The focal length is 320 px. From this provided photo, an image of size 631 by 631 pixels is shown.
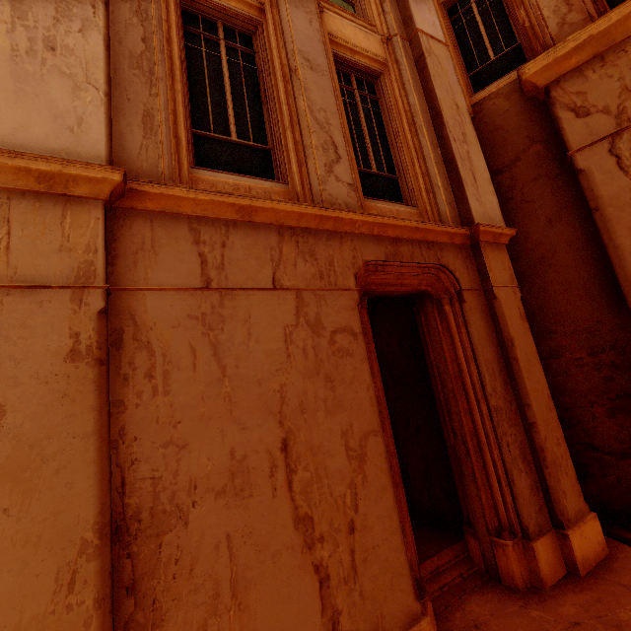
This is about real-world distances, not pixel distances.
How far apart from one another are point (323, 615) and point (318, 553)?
1.43 feet

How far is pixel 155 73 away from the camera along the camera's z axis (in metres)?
3.19

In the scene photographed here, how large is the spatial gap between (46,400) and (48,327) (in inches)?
18.9

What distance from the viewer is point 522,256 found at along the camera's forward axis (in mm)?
5855

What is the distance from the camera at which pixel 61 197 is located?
93.0 inches

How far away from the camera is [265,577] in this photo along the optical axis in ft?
8.04

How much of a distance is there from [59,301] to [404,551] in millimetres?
3642

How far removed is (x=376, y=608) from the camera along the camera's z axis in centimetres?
277

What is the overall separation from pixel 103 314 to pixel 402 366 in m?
4.79

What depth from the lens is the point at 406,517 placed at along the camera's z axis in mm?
3307

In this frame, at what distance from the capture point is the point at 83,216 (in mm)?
2396

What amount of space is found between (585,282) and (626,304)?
624 millimetres

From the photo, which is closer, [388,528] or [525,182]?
[388,528]

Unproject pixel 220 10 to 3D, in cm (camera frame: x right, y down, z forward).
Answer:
(-129, -413, 427)

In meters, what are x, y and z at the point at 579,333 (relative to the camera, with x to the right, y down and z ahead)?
(4.41, 0.31, 5.28)

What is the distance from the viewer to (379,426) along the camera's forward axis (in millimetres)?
3281

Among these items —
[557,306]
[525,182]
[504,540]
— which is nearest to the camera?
[504,540]

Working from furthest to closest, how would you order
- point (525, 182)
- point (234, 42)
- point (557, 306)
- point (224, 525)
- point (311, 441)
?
1. point (525, 182)
2. point (557, 306)
3. point (234, 42)
4. point (311, 441)
5. point (224, 525)

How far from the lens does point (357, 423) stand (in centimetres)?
318

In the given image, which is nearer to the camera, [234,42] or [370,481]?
[370,481]

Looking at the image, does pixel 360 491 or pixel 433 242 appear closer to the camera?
pixel 360 491

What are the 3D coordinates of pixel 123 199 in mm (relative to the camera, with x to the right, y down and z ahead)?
(-1625, -982, 2674)

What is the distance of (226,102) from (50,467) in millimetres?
4284
